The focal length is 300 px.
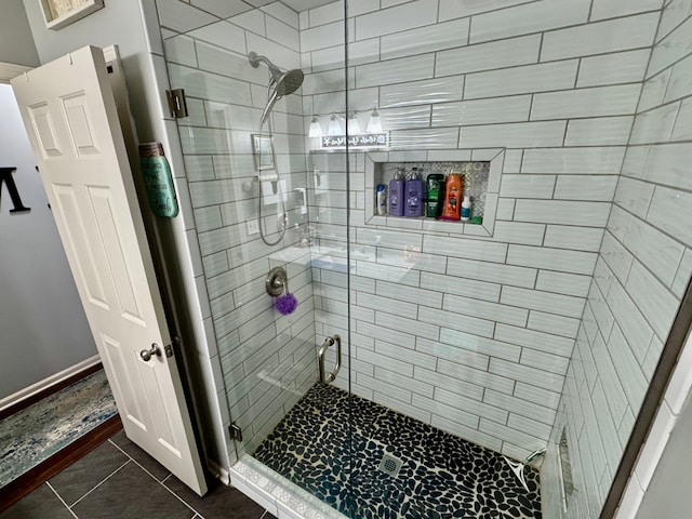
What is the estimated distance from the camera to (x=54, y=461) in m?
1.71

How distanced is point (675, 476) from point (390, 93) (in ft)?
5.25

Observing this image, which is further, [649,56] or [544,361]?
[544,361]

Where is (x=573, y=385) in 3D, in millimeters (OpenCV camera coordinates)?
(985, 545, 1295)

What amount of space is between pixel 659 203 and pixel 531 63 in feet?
2.47

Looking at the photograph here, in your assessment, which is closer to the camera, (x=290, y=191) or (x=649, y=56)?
(x=649, y=56)

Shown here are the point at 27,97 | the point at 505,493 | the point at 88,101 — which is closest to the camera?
the point at 88,101

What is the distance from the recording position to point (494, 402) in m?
1.67

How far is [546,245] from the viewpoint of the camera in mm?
1332

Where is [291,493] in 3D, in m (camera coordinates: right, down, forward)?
(-0.27, 1.14, 1.46)

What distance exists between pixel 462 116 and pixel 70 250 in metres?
1.93

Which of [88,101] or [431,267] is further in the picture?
[431,267]

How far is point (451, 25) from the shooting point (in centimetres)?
128

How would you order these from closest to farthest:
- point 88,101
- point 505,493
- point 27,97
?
point 88,101 → point 27,97 → point 505,493

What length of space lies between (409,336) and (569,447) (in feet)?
2.82

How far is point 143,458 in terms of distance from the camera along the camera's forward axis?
1718 millimetres

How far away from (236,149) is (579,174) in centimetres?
148

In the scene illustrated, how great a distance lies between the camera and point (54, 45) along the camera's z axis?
4.13 ft

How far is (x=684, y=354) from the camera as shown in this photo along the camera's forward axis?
0.57m

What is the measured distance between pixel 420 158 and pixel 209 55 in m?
1.03

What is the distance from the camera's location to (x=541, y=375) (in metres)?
1.50

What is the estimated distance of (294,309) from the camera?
1882 mm

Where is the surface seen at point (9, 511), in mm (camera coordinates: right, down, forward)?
(-1649, 1236, 1465)
